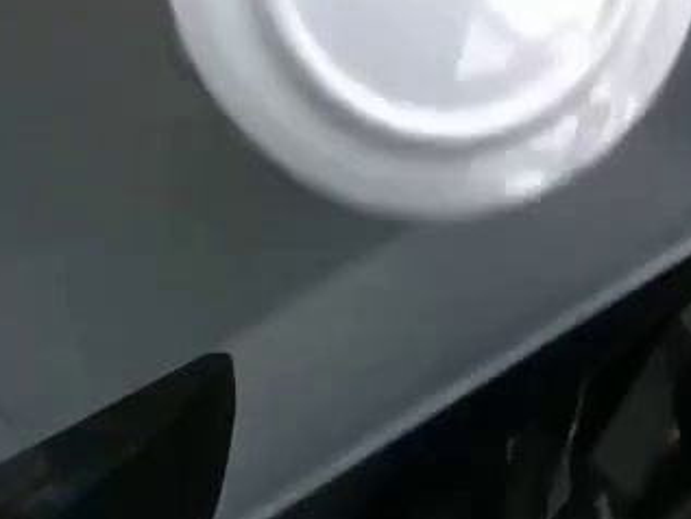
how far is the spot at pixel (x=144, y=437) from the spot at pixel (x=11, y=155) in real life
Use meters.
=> 0.105 m
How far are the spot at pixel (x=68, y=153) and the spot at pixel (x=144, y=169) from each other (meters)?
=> 0.016 m
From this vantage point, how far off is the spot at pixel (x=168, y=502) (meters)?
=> 0.084 m
